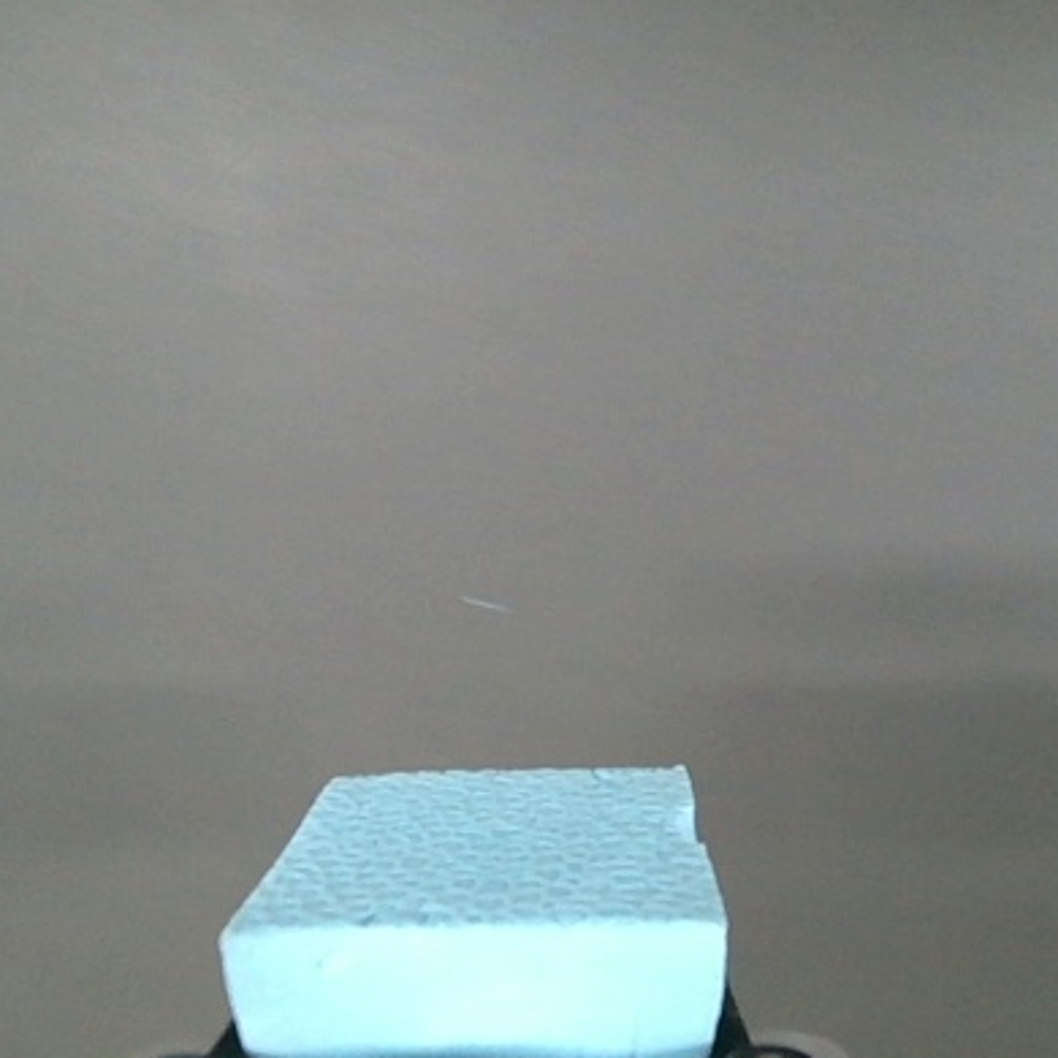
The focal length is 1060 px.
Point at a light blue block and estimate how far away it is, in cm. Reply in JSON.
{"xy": [473, 964], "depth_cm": 11.1}
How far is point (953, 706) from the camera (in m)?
0.45
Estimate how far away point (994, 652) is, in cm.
44.7
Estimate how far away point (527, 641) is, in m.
0.46
